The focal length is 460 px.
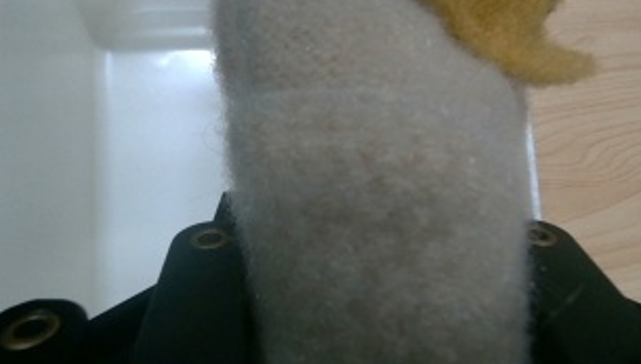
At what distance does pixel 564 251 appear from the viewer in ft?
0.270

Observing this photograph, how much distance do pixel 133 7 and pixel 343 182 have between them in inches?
9.35

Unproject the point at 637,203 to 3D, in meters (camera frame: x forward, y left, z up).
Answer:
(0.287, -0.199, -0.013)

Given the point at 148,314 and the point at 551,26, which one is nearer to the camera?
the point at 148,314

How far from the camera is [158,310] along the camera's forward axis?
0.068 meters

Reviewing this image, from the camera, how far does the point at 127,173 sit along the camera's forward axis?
0.249m

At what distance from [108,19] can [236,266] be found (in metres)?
0.222

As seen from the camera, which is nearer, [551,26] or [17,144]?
[17,144]

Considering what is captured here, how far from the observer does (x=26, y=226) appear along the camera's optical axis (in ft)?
0.612

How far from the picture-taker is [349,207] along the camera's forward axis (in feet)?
0.200

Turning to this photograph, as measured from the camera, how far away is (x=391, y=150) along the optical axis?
6.2cm

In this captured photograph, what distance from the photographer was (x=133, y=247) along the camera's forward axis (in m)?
0.246

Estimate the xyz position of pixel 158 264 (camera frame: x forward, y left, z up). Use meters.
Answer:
(0.247, 0.088, -0.044)

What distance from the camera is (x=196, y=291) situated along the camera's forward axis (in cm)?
7.2

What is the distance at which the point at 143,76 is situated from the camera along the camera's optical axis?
25.4 centimetres

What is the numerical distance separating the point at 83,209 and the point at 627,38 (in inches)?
13.63

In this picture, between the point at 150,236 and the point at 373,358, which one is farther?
the point at 150,236

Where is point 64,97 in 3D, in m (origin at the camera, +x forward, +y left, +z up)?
(0.218, 0.124, 0.041)

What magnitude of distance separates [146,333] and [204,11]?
0.764ft

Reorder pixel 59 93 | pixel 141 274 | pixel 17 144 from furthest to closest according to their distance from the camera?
pixel 141 274, pixel 59 93, pixel 17 144

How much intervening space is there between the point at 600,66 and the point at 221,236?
29.7 centimetres

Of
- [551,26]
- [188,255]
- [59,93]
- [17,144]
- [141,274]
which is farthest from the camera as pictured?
[551,26]

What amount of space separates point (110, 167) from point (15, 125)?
69mm
